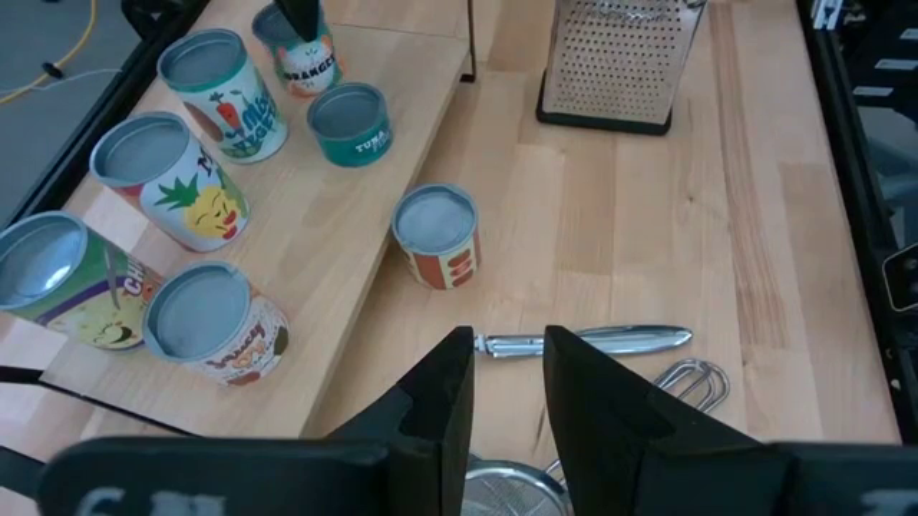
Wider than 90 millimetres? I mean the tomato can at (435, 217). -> No.
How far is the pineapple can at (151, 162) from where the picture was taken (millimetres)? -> That's 303 millimetres.
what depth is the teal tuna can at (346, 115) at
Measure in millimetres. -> It's roughly 380 millimetres from the lens.
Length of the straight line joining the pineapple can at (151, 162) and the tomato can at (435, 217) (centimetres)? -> Roughly 19.3 centimetres in a straight line.
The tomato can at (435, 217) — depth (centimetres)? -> Looks like 35.2 centimetres.
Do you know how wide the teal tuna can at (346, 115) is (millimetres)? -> Maybe 60 millimetres.
